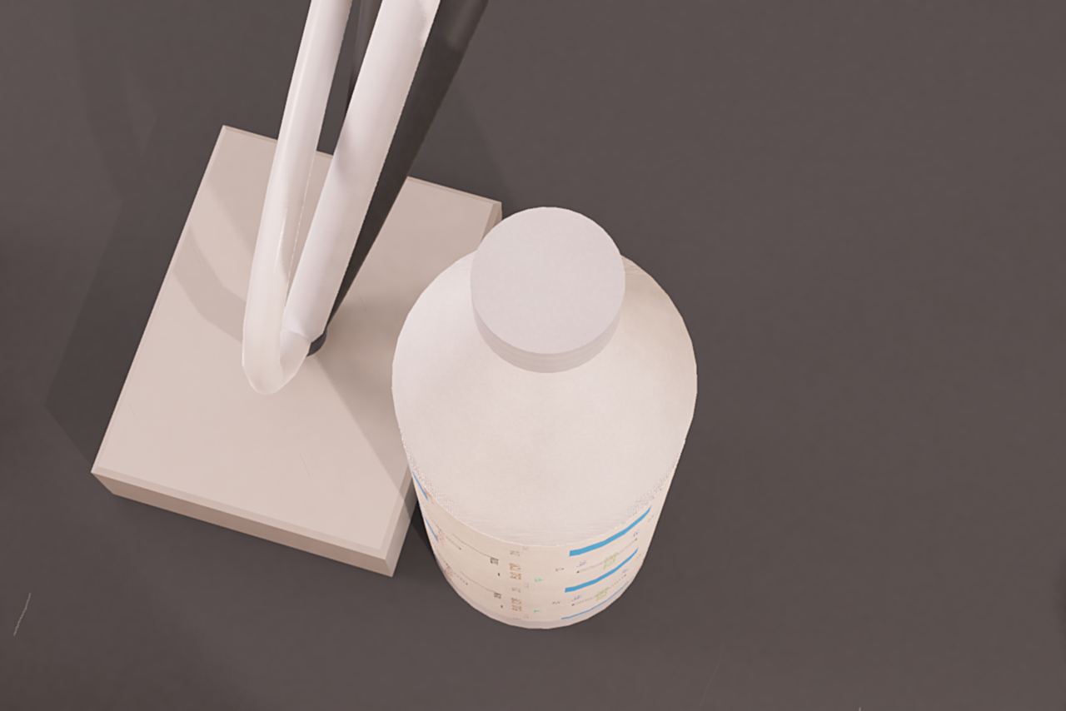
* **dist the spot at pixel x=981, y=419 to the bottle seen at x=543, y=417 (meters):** 0.24
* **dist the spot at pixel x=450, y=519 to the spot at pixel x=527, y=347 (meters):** 0.10
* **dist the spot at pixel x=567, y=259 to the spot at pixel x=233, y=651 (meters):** 0.25
